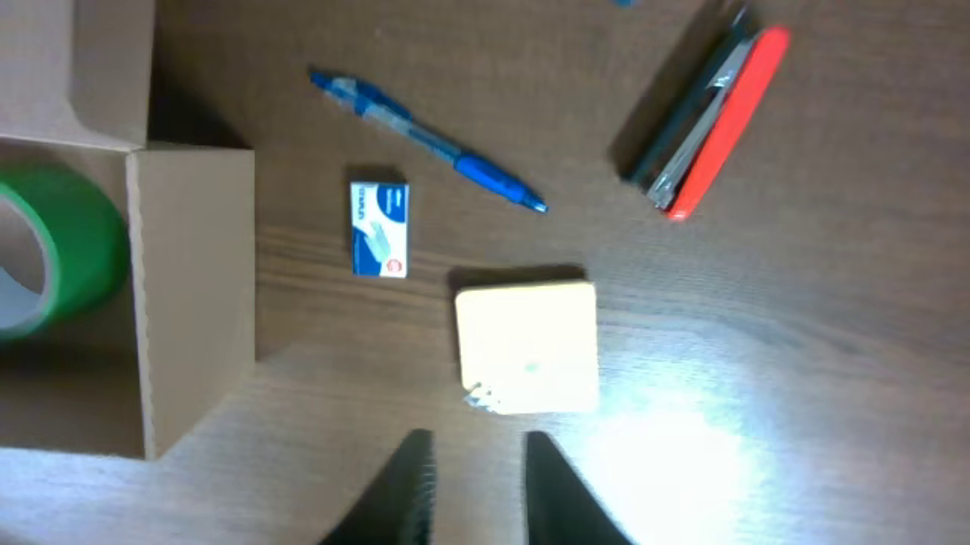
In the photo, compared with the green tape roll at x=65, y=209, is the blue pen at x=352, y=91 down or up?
up
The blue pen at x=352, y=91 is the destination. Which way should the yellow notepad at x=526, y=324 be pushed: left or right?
left
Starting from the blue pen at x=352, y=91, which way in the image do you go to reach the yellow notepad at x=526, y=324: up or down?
down
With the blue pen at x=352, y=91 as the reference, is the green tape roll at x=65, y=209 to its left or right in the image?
left
